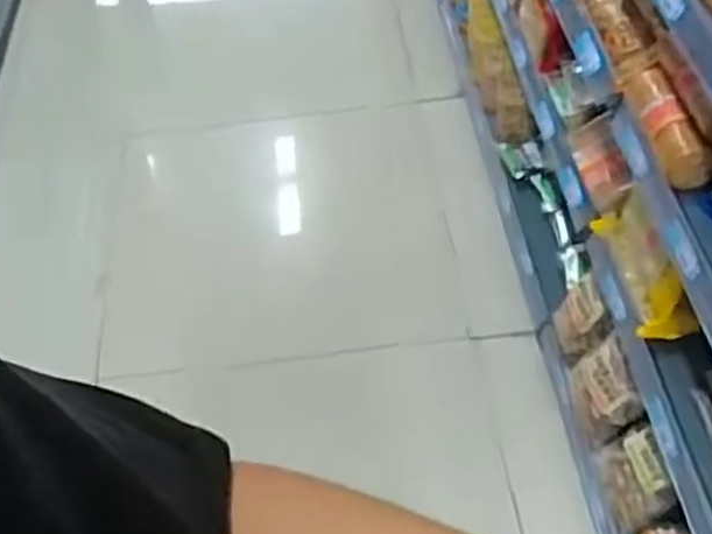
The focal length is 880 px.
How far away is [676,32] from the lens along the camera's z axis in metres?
1.115

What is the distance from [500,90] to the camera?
6.718 ft

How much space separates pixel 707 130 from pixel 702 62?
0.089 metres

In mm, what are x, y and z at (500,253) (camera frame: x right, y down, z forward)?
(330, -31, 2034)

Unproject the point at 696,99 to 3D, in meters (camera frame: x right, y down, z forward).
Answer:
(0.433, -0.213, 1.136)

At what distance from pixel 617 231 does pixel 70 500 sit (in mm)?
1325

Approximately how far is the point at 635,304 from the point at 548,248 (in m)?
0.487

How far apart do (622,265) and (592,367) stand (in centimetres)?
22.1

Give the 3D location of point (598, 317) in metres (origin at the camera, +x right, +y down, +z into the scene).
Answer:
(0.439, 0.092, 1.617)

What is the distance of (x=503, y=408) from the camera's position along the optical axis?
6.338 ft

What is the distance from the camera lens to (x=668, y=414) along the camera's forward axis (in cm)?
133.0

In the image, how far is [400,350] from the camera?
199.2cm

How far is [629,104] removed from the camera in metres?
1.319

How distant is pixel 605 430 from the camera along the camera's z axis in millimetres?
1543

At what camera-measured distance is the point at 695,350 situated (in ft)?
4.369

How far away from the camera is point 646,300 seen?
136.9 cm
